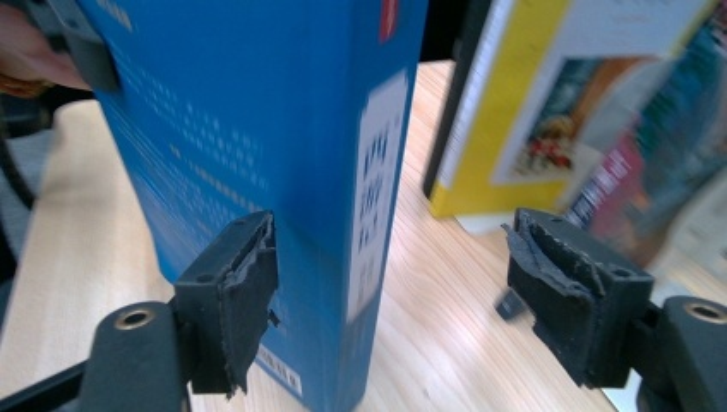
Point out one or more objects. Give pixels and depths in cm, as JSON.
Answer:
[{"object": "yellow book", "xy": [532, 103], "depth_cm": 26.6}, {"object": "blue book", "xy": [258, 110], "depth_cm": 11.4}]

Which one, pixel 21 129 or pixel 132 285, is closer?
pixel 132 285

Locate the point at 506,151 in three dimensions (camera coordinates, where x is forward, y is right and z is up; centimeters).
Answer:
(29.7, 11.5, 4.3)

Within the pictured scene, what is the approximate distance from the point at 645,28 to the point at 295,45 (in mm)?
261

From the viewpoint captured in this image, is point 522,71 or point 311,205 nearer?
point 311,205

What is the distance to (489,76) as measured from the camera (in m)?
0.24

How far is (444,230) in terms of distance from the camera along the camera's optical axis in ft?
1.10

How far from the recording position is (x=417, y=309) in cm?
27.4

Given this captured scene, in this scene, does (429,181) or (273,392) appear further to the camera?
(429,181)

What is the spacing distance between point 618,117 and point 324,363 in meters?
0.29

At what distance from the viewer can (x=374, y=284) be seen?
0.16m

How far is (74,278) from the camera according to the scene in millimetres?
269

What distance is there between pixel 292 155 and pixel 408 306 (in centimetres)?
19.2

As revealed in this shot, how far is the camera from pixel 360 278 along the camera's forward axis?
0.14 m

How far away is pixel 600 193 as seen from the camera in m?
0.18

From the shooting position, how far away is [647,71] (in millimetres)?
267

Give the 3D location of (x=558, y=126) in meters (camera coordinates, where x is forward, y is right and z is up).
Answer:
(0.288, 0.152, 0.062)

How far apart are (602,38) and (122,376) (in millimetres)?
297
